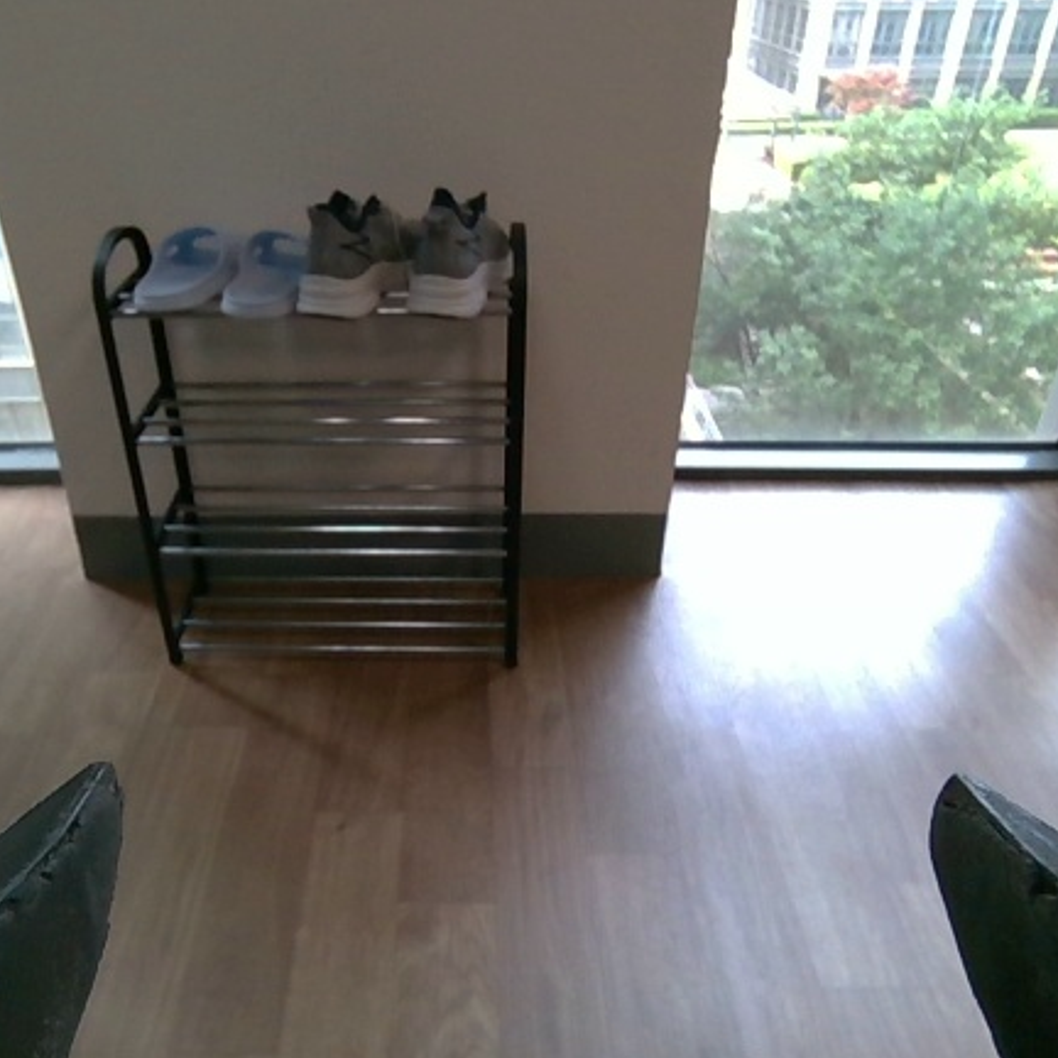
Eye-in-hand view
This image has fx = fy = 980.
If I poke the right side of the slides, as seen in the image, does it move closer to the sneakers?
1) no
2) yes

1

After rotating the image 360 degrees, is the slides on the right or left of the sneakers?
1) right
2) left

2

